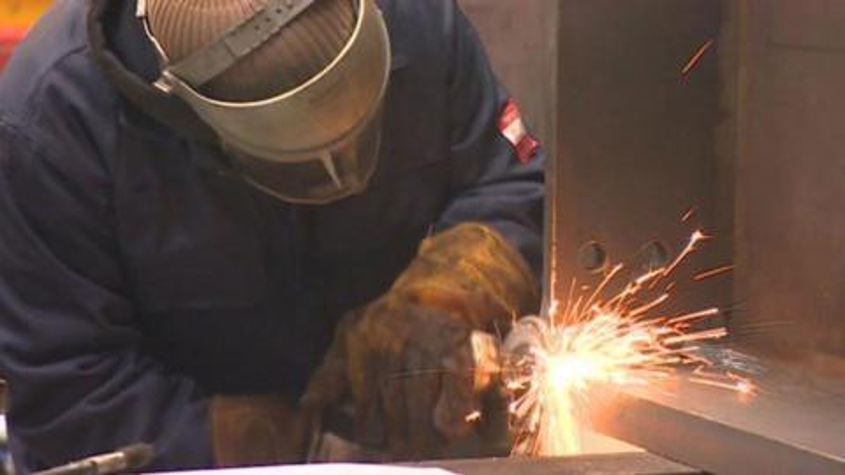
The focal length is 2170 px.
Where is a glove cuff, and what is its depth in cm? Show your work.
Location: (470, 277)
Endpoints: (411, 264), (537, 291)
Size in the image = sqrt((537 - 411)**2 + (291 - 264)**2) = 129 px
Real size ~ 13.1 cm
Distance = focal length * real size / size in the image = 2170 * 13.1 / 129 = 220.4 cm
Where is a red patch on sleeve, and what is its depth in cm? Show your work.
Location: (518, 132)
Endpoints: (506, 104), (530, 160)
Size in the image = sqrt((530 - 506)**2 + (160 - 104)**2) = 61 px
Real size ~ 6.9 cm
Distance = focal length * real size / size in the image = 2170 * 6.9 / 61 = 245.5 cm
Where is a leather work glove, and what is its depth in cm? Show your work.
Location: (425, 343)
Endpoints: (358, 442), (504, 240)
Size in the image = sqrt((504 - 358)**2 + (442 - 240)**2) = 249 px
Real size ~ 25.0 cm
Distance = focal length * real size / size in the image = 2170 * 25.0 / 249 = 217.9 cm
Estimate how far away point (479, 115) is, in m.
2.412
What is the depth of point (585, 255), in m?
1.823
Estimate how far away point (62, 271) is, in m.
2.204
